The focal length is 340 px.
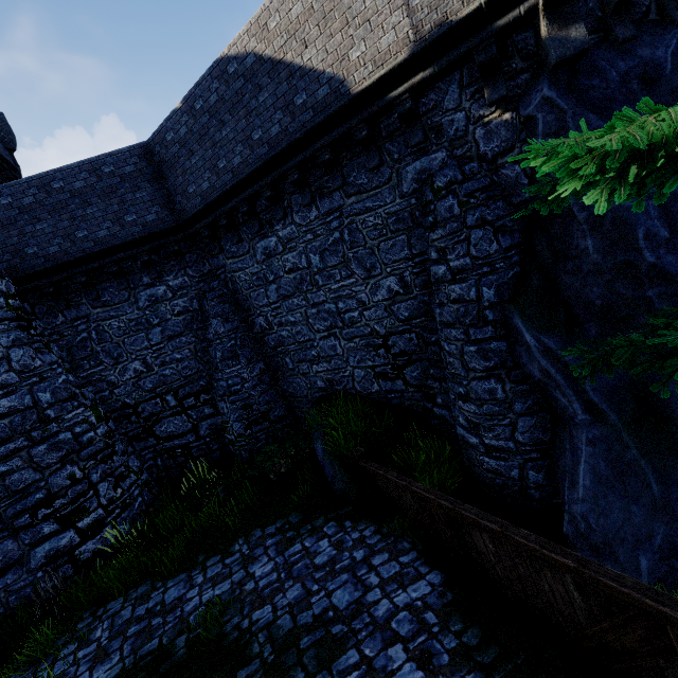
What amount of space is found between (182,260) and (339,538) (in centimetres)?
964

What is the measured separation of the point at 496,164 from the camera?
627 centimetres

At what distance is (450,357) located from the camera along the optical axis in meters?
6.97

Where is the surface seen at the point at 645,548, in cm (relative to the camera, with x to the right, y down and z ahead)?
(398, 272, 440)

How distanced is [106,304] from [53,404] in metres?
3.77

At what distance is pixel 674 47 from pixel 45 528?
51.5 feet

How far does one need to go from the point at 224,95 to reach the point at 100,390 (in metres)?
9.99

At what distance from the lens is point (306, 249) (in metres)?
9.23

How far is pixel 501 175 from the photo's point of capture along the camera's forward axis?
629 centimetres

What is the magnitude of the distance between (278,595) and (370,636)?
6.75ft

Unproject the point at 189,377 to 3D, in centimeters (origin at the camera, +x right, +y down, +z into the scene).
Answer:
(-534, 138, 1209)

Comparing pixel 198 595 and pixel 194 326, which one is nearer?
pixel 198 595

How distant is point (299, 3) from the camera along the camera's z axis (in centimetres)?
661

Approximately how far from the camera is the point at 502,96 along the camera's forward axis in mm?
5715

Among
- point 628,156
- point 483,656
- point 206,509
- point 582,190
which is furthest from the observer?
point 206,509

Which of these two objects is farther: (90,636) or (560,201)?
(90,636)

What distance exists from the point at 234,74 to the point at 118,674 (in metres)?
12.0

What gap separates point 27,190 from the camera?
33.0 ft

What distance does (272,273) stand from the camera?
10211mm

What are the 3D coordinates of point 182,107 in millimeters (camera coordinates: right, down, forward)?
(-4206, -6231, 9125)

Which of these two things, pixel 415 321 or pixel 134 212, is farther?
pixel 134 212

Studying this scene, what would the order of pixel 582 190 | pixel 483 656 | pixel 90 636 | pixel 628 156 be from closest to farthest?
pixel 628 156
pixel 582 190
pixel 483 656
pixel 90 636

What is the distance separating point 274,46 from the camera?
717cm
